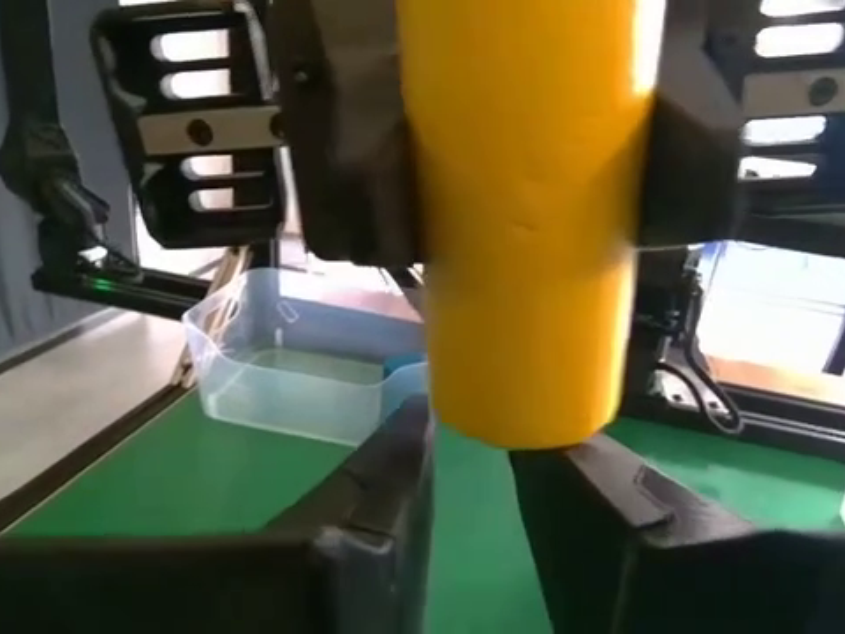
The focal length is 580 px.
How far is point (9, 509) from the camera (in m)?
0.341
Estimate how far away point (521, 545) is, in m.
0.353
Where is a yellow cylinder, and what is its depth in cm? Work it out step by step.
Location: (529, 229)
Edge pixels: (426, 224), (634, 224)
Size in the image = 634 - 426 = 208 px
Actual size: about 2.6 cm
Depth = focal length * actual size / size in the image = 580 * 2.6 / 208 = 7.2 cm
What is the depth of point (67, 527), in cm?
33.2
